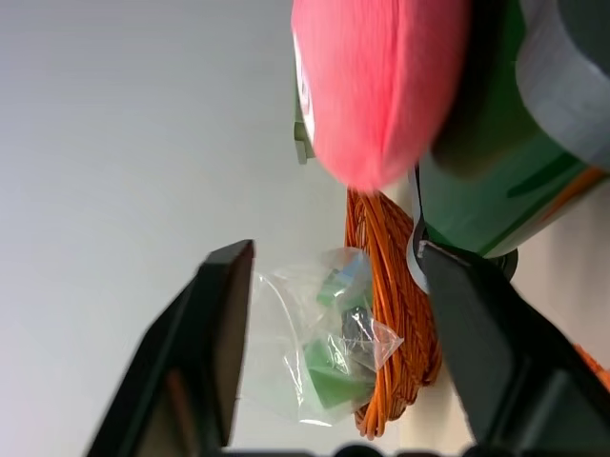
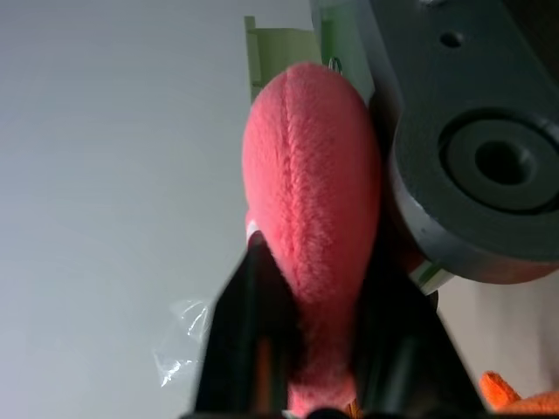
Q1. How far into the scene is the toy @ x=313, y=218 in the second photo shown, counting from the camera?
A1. 6.0 cm

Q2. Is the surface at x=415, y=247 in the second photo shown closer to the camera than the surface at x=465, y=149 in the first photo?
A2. yep

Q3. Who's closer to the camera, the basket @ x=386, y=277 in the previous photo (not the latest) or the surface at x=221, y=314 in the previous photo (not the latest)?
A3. the surface at x=221, y=314 in the previous photo (not the latest)

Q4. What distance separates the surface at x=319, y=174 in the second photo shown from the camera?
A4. 6.1 cm

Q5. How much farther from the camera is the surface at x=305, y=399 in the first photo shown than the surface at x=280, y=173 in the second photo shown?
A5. 28.6 cm

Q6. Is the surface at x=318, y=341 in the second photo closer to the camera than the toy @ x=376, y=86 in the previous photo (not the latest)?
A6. yep

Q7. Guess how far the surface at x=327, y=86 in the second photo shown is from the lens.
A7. 7.1 cm

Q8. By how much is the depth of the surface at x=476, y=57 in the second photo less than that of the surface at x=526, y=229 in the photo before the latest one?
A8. 3.1 cm

